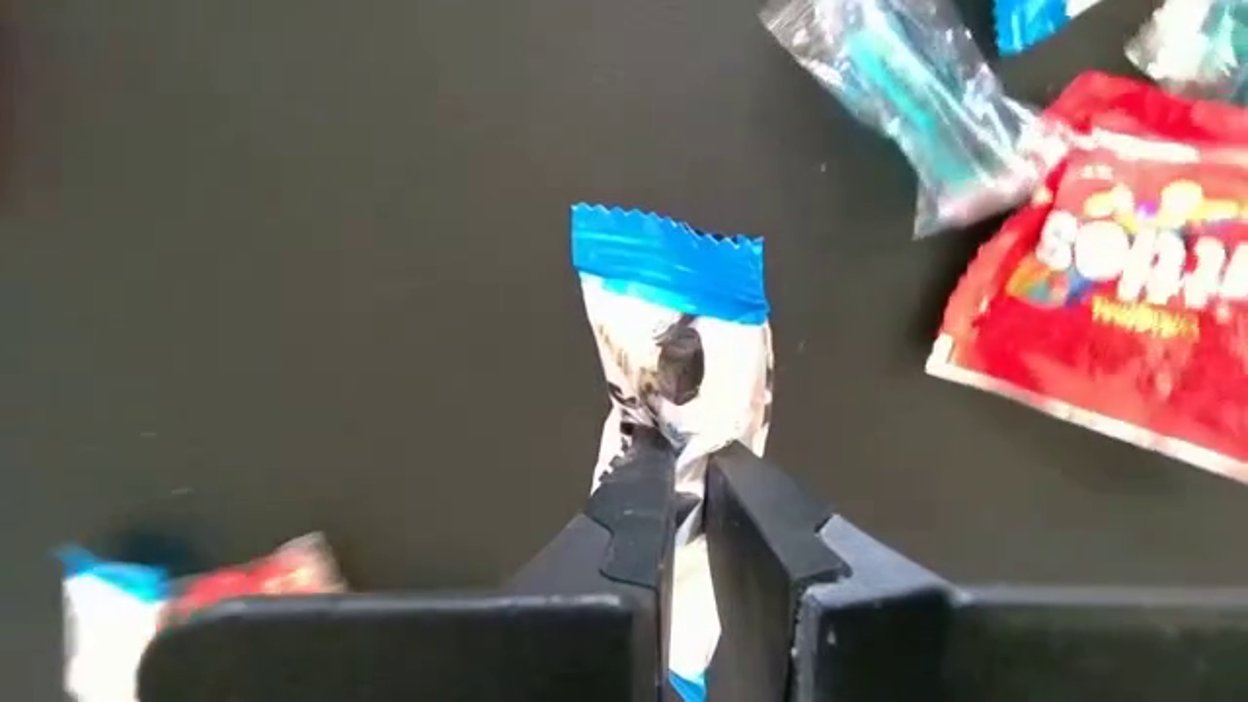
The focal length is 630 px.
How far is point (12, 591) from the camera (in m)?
0.218
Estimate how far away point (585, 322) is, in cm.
16.7
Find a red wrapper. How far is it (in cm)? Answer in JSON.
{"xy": [1094, 328], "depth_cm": 13.6}
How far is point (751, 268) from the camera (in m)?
0.095
